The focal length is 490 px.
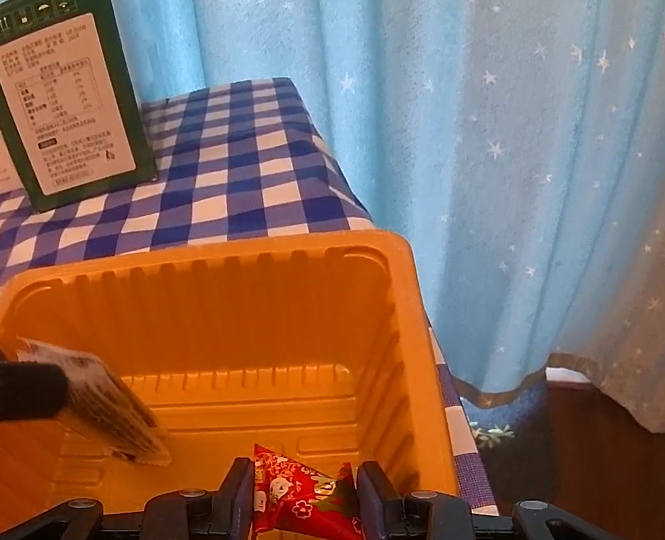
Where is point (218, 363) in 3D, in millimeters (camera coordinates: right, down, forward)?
(-60, 49, 258)

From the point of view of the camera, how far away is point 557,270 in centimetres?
84.6

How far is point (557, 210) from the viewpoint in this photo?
73.2 cm

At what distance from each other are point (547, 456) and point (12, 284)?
108.6 cm

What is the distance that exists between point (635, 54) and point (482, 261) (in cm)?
44.0

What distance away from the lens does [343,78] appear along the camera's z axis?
2.301 feet

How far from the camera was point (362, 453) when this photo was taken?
21.2 cm

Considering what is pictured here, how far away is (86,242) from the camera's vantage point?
1.163 ft

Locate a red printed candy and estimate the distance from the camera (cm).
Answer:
[301,506], 12.1 cm

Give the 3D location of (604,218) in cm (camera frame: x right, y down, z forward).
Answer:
(48.0, -10.7, 79.7)

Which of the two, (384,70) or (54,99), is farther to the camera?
(384,70)

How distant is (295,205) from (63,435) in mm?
225

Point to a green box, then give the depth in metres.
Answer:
(66,103), 0.365 metres

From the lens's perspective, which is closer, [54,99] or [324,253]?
[324,253]

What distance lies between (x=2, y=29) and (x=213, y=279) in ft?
0.982

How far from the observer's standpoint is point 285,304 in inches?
9.61

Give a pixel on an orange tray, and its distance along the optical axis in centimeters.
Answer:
[200, 254], 23.6 centimeters

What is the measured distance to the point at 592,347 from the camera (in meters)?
1.045

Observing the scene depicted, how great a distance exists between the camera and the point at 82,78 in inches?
14.08

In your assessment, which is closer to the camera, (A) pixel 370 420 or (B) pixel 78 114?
(A) pixel 370 420
